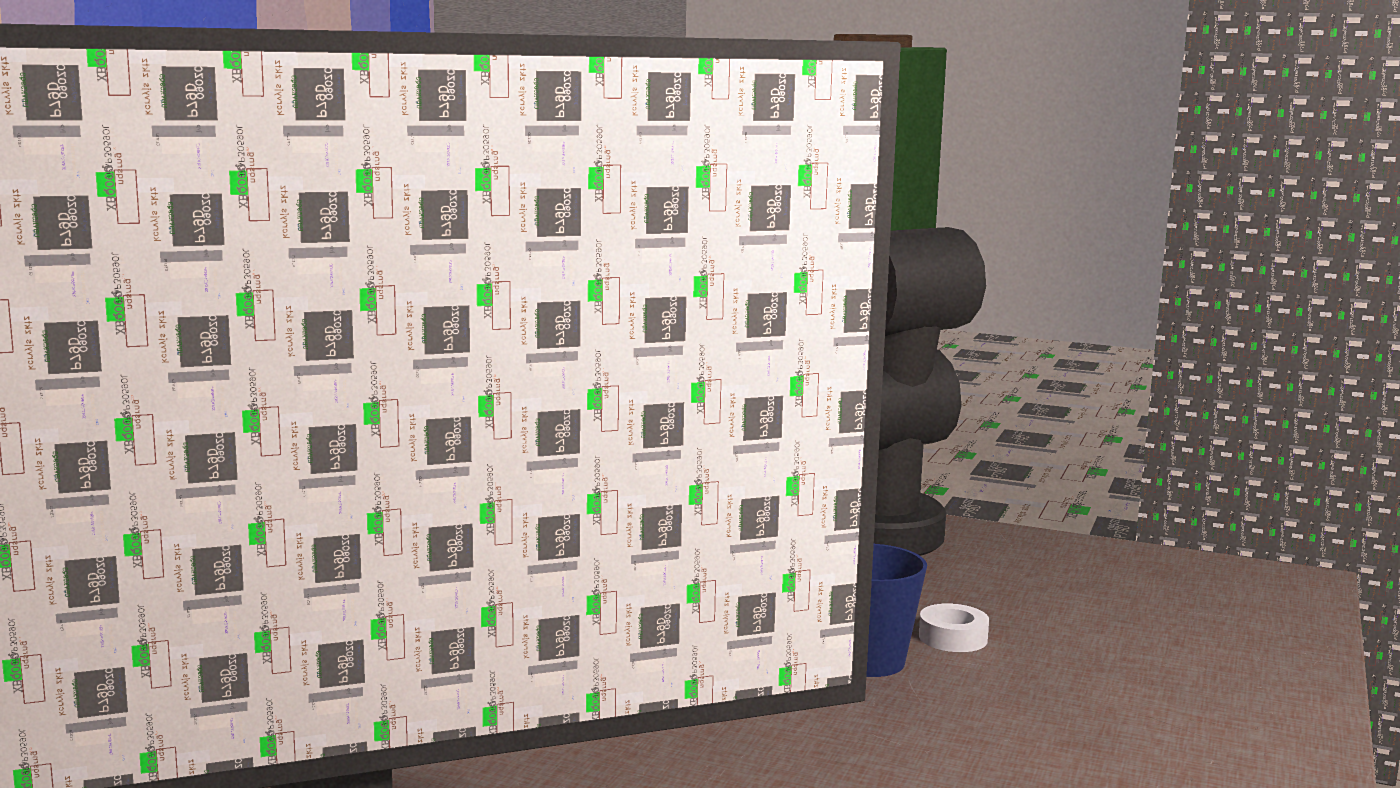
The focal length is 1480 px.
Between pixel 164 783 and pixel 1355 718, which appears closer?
pixel 164 783

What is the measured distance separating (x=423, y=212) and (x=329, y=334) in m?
0.067

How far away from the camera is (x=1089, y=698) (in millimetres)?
1108

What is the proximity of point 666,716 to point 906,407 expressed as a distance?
2.210 ft

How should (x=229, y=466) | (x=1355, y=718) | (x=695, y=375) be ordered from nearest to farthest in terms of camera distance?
1. (x=229, y=466)
2. (x=695, y=375)
3. (x=1355, y=718)

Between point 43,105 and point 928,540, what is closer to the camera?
point 43,105

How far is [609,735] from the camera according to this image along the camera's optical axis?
734 millimetres

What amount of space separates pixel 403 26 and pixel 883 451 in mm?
686

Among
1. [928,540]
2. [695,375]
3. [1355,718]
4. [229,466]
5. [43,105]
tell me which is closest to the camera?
[43,105]

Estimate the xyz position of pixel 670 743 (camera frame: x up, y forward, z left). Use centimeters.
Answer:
(-24.2, 102.3, 2.0)

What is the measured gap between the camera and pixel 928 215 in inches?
118.05

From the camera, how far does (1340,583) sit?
4.442ft

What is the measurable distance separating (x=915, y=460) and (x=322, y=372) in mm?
847

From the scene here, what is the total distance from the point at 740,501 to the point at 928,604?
0.596 metres

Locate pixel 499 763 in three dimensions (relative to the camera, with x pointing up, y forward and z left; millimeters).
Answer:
(-247, 990, 134)

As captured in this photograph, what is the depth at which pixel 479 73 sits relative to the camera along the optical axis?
63.6 centimetres

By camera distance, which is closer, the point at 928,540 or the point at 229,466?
the point at 229,466

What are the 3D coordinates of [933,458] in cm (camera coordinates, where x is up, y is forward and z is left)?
(-17.6, 403.2, -63.6)

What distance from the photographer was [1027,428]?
4361 mm

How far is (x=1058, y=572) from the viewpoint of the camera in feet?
4.478

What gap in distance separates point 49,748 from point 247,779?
0.086 meters

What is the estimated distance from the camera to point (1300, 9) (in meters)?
2.124

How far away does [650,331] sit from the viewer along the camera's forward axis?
690mm
